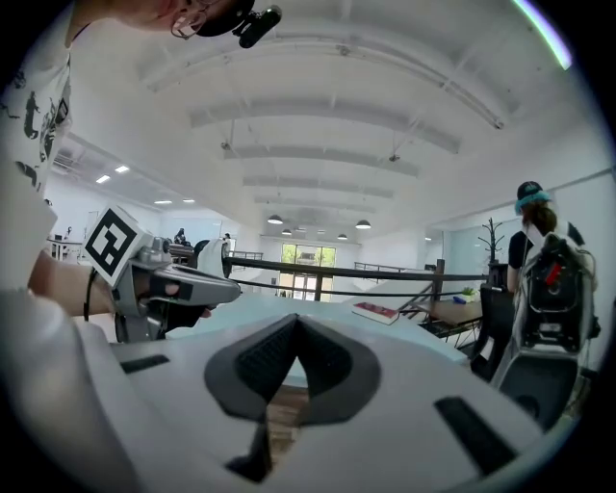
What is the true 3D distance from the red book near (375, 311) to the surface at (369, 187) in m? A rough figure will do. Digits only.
5.1

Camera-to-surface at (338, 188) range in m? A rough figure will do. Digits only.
4.9

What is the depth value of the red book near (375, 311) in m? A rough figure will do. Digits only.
0.8

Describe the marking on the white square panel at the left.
A black-and-white square fiducial marker

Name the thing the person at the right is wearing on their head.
A dark cap

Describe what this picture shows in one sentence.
A fisheye view over a gripper's dark jaws shows a large white room with arched ceiling beams, a pale table, a person leaning in at the left and another person in a cap at the right.

